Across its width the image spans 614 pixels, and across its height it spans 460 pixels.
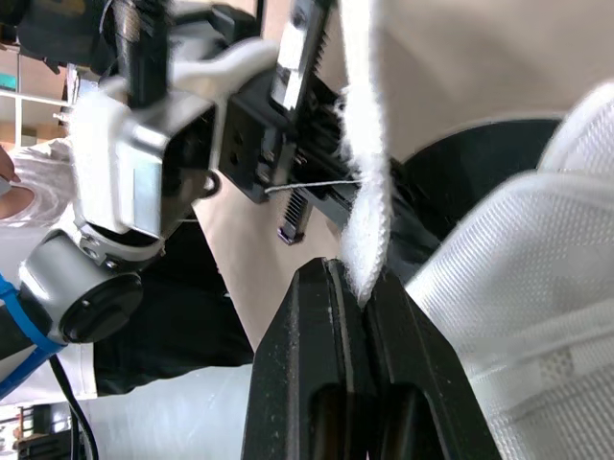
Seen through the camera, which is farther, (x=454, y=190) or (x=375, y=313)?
(x=454, y=190)

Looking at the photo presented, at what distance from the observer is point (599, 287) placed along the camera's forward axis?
9.8cm

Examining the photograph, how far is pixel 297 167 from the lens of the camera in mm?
158

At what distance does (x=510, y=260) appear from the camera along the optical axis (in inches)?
4.40

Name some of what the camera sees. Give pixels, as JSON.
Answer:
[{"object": "white strap", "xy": [363, 144]}]

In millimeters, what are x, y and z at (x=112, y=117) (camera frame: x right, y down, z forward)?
(-56, -33, 107)

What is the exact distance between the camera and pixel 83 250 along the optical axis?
0.242 metres

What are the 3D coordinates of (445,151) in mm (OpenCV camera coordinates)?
(53, -31, 147)

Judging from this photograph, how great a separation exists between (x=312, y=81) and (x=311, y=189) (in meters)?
0.042

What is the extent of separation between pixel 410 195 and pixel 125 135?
0.327 ft

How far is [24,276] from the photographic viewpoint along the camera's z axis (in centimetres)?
24.8

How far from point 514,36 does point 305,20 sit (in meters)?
0.074

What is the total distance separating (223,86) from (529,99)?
0.107 m

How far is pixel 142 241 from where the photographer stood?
0.810 feet

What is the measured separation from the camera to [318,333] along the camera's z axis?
63 millimetres

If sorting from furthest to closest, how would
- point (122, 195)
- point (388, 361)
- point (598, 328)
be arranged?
point (122, 195) → point (598, 328) → point (388, 361)

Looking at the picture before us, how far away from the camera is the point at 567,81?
4.59 inches

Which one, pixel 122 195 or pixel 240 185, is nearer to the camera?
pixel 122 195
